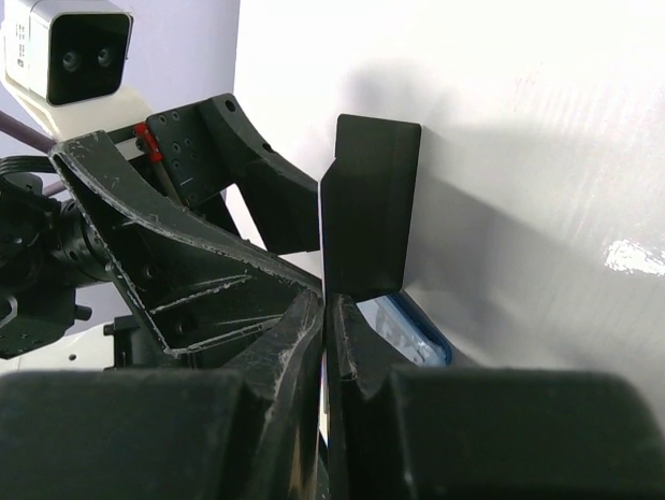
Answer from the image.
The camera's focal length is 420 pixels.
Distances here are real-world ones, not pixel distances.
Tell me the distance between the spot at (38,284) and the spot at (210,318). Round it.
The distance is about 13 centimetres.
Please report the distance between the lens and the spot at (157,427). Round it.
It's roughly 3 centimetres from the lens.
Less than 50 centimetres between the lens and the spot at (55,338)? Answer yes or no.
yes
